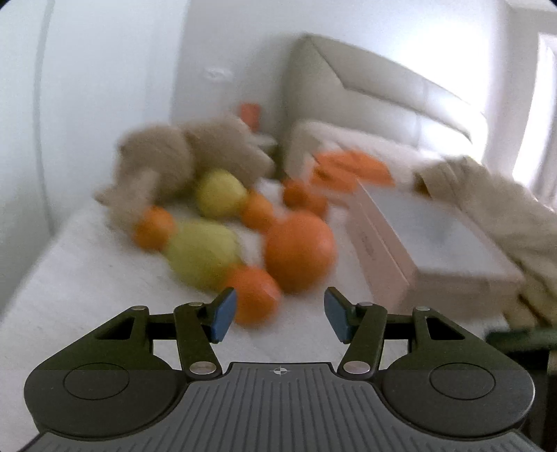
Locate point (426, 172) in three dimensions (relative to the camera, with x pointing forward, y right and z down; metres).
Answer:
(0.425, 0.276, -0.108)

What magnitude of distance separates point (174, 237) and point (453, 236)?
1.358ft

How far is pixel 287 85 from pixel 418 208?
52.78 inches

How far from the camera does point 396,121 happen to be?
4.934 feet

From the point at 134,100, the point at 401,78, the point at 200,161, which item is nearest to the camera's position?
the point at 200,161

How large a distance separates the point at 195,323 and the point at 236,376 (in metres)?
0.033

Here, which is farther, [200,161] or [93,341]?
[200,161]

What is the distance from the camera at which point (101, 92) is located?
1.864 ft

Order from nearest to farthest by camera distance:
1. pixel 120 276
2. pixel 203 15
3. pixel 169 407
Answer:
pixel 169 407, pixel 120 276, pixel 203 15

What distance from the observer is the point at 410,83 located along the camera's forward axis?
1398mm

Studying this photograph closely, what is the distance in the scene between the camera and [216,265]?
0.200m

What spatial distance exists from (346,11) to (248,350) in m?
1.914

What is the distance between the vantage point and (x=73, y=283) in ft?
0.577

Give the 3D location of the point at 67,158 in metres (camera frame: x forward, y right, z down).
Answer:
(0.478, -0.538, -0.182)

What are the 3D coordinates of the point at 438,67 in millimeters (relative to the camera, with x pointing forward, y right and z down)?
(1444, 1236, -1265)

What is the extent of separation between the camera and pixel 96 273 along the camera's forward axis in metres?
0.196

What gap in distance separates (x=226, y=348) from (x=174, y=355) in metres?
0.038

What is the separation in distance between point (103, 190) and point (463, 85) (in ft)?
8.083

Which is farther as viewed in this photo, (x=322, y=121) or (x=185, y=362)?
(x=322, y=121)

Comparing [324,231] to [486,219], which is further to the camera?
[486,219]

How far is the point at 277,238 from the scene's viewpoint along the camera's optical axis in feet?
0.724

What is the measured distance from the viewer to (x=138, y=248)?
0.241 m

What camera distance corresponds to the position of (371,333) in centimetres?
7.8
